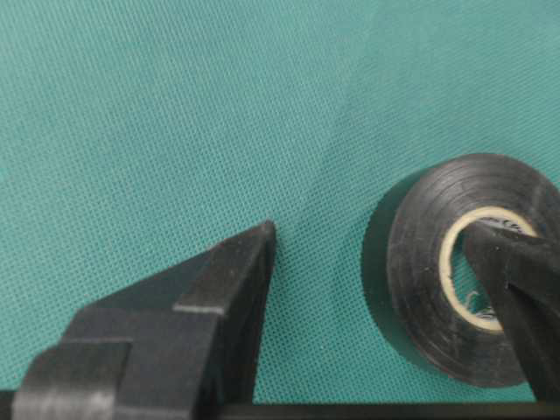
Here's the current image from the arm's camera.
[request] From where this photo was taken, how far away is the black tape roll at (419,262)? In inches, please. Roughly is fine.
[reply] 7 in
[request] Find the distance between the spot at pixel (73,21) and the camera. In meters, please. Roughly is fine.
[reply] 0.17 m
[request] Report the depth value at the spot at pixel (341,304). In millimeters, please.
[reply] 178 mm
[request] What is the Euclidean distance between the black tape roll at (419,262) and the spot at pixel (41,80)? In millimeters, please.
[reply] 121 mm
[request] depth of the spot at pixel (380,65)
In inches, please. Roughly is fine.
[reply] 8 in
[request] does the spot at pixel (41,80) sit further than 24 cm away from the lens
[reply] No
